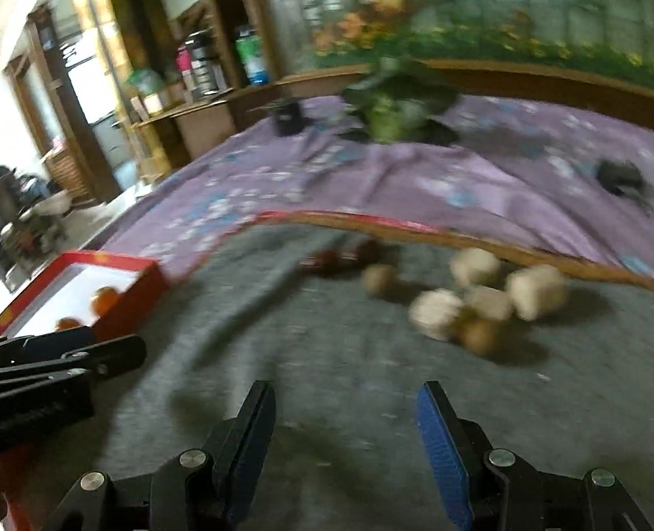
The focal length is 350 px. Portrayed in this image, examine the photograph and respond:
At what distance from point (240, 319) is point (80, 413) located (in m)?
0.145

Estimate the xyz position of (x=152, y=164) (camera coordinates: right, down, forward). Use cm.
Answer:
(-118.3, -71.1, 212.8)

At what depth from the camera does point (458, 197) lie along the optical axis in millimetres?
302

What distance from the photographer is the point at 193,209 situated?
440 millimetres

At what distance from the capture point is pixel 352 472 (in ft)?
0.474

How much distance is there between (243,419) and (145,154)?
246.0 centimetres

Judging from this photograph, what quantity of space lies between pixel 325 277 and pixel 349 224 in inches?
2.34

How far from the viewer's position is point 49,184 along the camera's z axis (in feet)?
10.571

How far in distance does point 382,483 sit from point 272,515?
5.4 centimetres

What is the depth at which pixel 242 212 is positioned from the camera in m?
0.389

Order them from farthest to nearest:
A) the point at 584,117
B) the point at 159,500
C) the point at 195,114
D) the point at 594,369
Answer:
the point at 195,114, the point at 584,117, the point at 594,369, the point at 159,500

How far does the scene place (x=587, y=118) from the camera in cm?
43.8

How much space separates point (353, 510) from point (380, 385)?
0.069 m

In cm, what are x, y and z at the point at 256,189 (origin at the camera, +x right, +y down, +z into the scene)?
(-8.8, -9.6, 43.1)

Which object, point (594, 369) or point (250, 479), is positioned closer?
point (250, 479)

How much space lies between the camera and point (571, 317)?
6.99 inches

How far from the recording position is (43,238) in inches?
103.23

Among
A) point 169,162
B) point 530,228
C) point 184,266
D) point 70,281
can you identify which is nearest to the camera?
point 530,228

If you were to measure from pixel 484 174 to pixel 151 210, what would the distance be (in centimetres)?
45.3

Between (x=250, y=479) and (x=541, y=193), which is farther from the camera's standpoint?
(x=541, y=193)

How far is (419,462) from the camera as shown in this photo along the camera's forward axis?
0.463 feet

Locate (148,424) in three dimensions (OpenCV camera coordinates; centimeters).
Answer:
(-11.3, 9.7, 18.5)

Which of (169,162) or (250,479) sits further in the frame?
(169,162)
